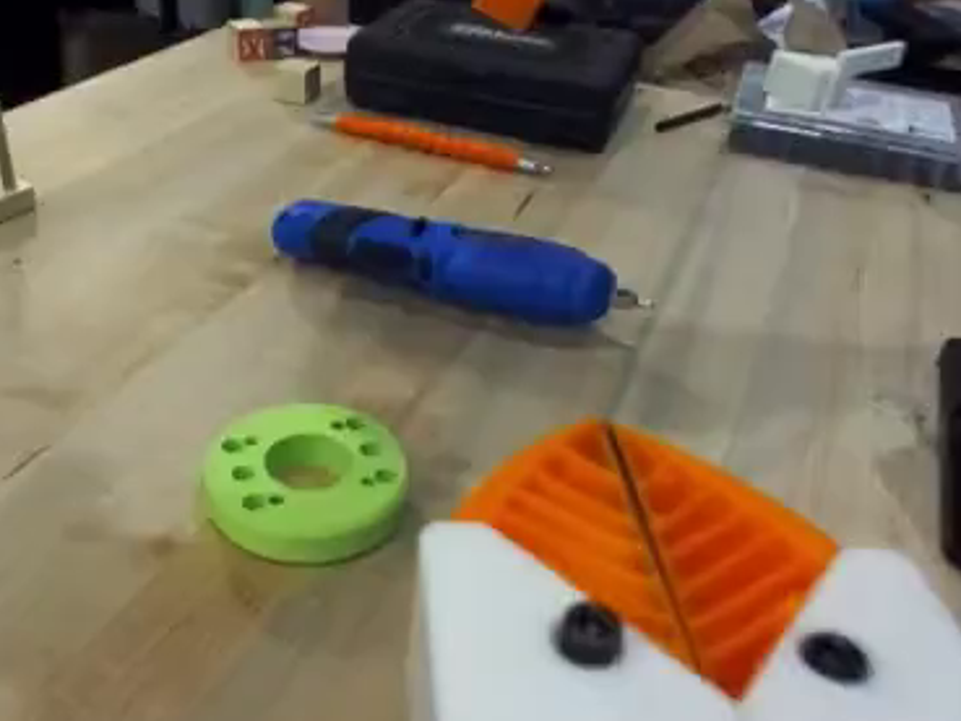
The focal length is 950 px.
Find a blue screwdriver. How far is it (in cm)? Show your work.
Location: (506, 274)
Edges: (275, 229), (650, 304)
Size in pixels = sqrt((650 - 275)^2 + (304 - 229)^2) = 382 px
Actual size: about 23.3 cm
Depth = focal length * actual size / size in pixels = 950 * 23.3 / 382 = 57.9 cm
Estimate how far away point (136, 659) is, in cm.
34.6
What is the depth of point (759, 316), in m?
0.577
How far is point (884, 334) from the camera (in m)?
0.568
